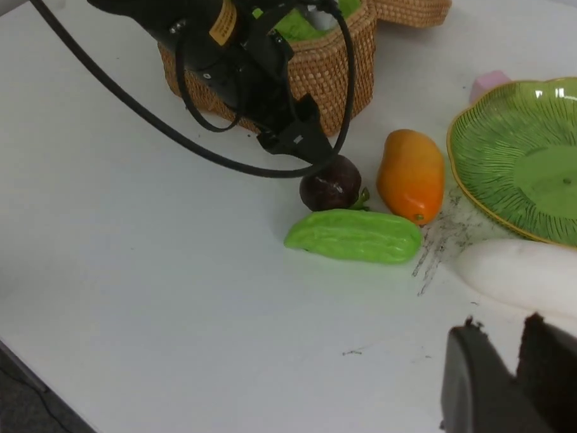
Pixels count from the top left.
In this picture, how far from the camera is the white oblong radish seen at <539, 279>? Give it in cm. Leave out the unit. 48.7
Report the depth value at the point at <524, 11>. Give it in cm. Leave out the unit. 83.1
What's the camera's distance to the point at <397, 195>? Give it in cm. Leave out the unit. 56.3
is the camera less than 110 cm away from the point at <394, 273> Yes
